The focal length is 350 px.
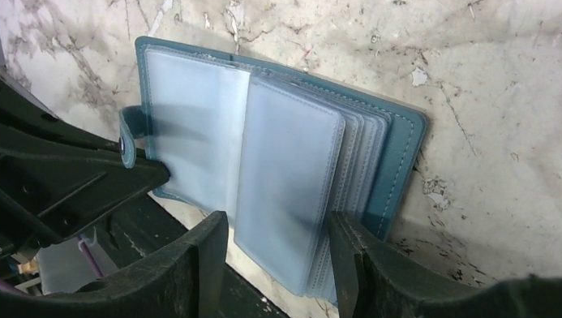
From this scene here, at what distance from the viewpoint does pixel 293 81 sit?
158mm

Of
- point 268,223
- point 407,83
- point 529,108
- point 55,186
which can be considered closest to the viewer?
point 529,108

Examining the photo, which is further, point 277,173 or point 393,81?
point 277,173

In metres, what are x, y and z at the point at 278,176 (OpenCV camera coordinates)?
(-0.001, 0.008, 0.160)

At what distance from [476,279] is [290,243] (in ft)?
0.259

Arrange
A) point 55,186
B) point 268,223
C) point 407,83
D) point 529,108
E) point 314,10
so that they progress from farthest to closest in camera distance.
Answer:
point 55,186 → point 268,223 → point 314,10 → point 407,83 → point 529,108

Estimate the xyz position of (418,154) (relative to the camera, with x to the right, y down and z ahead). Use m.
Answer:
(0.052, -0.002, 0.131)

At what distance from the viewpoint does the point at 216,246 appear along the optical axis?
0.123m

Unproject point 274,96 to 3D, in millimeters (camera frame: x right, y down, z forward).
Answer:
(-3, -26, 151)

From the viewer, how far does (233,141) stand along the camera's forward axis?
0.606ft

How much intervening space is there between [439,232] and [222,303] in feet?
0.604

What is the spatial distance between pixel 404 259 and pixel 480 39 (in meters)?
0.074

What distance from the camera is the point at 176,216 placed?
0.910 ft

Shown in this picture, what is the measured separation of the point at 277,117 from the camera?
15.2cm

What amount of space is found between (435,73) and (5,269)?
8.498 ft

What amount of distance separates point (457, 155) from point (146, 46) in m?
0.160

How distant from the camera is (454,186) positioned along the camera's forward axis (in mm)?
124

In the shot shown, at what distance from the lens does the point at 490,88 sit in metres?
0.110

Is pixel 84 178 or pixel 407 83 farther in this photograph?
pixel 84 178

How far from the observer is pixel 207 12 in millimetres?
198

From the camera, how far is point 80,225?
0.229 meters

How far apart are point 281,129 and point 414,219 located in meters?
0.067

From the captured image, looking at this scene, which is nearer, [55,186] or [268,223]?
[268,223]
